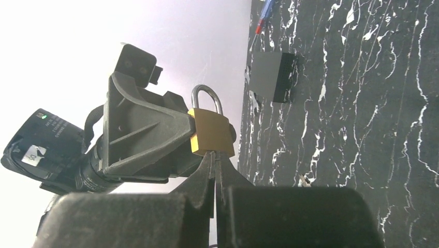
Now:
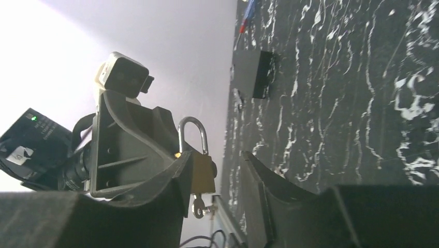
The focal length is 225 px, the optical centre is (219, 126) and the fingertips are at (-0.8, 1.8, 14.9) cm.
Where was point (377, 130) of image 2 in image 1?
[432, 142]
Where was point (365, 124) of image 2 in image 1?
[416, 135]
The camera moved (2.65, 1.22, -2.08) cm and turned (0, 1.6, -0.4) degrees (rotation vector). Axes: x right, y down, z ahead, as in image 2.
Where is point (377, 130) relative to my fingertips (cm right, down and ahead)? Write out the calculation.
Match in image 1: (432, 142)
Lens distortion: small
Corrected for the turn = (432, 142) rotated by (0, -1.6, 0.4) degrees = (420, 143)
Parallax in x = 420 - 377 = 43 px
Pixels from centre = 420 - 219 = 201 px
Depth = (focal length · move right - pixels from centre · move ahead) / parallax = (225 · 2.65 - 201 · (-2.08)) / 43 = (596.25 - (-418.08)) / 43 = 1014.33 / 43 = 23.6 cm
Right of the camera = (x - centre x) · depth / focal length = (377 - 219) · 23.6 / 225 = 16.6 cm
Down from the camera = (y - centre y) · depth / focal length = (130 - 126) · 23.6 / 225 = 0.4 cm
Offset = (right, down, depth) - fingertips = (16.6, 0.4, 23.6) - (-0.8, 1.8, 14.9) = (17.4, -1.4, 8.7) cm
Is that point where the fingertips would close? no
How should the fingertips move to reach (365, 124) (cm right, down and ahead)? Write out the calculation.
Match in image 1: (416, 135)
Lens distortion: small
Corrected for the turn = (416, 135) rotated by (0, -1.6, 0.4) degrees = (405, 136)
Parallax in x = 405 - 365 = 40 px
Pixels from centre = 405 - 219 = 186 px
Depth = (focal length · move right - pixels from centre · move ahead) / parallax = (225 · 2.65 - 186 · (-2.08)) / 40 = (596.25 - (-386.88)) / 40 = 983.13 / 40 = 24.6 cm
Right of the camera = (x - centre x) · depth / focal length = (365 - 219) · 24.6 / 225 = 16.0 cm
Down from the camera = (y - centre y) · depth / focal length = (124 - 126) · 24.6 / 225 = -0.2 cm
Offset = (right, down, depth) - fingertips = (16.0, -0.2, 24.6) - (-0.8, 1.8, 14.9) = (16.8, -2.0, 9.7) cm
Is that point where the fingertips would close? no
